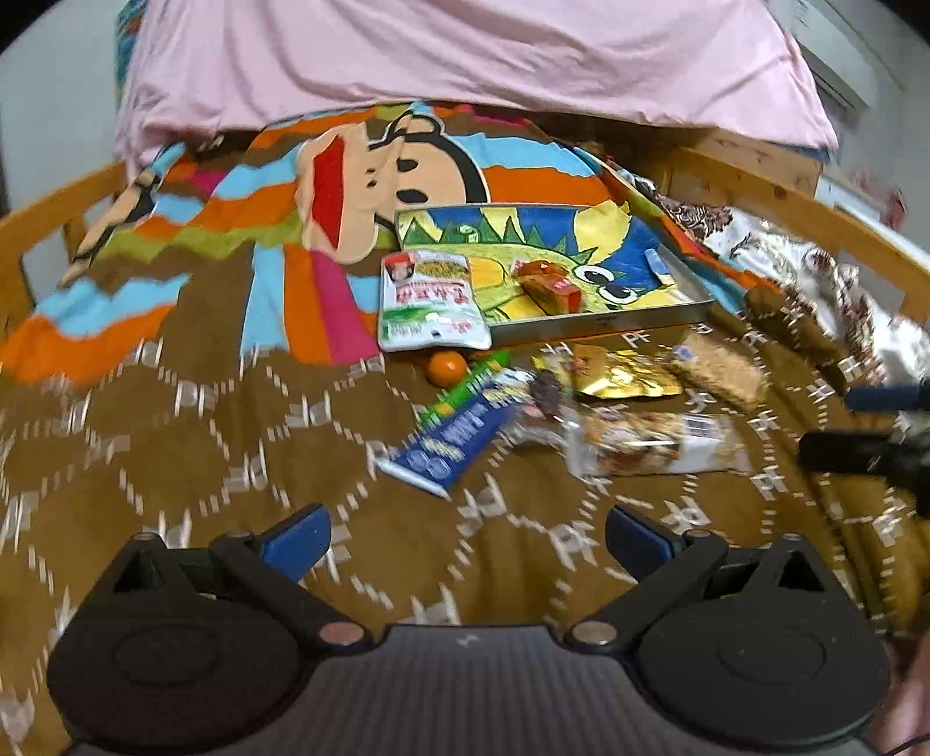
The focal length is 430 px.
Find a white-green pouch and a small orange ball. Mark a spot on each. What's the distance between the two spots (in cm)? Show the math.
White-green pouch: at (430, 299), depth ≈ 38.4 cm
Small orange ball: at (446, 367), depth ≈ 35.7 cm
Gap across the image ≈ 6.7 cm
Depth gap = 38.4 - 35.7 = 2.7 cm
Straight-line distance = √(gap across the image² + depth gap²) = √(6.7² + 2.7²) = 7.2 cm
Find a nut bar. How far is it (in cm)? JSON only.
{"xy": [650, 445], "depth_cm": 27.7}
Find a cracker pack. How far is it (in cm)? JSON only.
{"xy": [718, 372], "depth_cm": 35.9}
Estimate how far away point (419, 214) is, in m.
0.533
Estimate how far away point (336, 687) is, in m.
0.047
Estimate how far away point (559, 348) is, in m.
0.416
